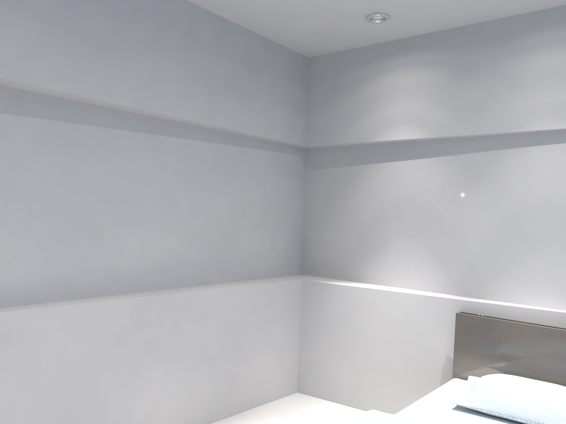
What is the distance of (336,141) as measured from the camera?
3.95 m

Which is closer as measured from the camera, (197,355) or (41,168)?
(41,168)

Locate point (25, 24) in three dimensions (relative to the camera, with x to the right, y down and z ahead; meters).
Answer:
(-1.23, -0.90, 2.34)

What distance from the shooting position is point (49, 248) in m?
2.60

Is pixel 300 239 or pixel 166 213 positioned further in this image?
pixel 300 239

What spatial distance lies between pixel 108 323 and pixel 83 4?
1.71m

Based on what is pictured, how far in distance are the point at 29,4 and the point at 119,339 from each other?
1794 millimetres

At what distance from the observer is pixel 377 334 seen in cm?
355

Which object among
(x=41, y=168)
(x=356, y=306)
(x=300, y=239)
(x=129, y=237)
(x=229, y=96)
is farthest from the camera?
(x=300, y=239)

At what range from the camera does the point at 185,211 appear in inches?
130

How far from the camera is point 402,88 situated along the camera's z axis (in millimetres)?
3604

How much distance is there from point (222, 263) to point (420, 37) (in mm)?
2170

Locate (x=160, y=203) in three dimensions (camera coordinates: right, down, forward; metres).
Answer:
(-0.79, -0.05, 3.13)

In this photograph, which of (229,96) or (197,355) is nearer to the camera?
(197,355)

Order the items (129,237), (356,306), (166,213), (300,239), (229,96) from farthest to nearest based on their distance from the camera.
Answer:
(300,239) → (356,306) → (229,96) → (166,213) → (129,237)

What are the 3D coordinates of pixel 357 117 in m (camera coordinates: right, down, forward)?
(0.59, -0.74, 3.83)

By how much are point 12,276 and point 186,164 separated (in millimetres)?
1264

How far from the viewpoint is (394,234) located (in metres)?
3.71

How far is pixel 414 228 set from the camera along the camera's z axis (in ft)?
11.8

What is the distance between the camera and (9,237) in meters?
2.45

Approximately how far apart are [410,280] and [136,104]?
2.25m

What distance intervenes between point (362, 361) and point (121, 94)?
2467 mm

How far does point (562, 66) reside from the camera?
9.72 ft
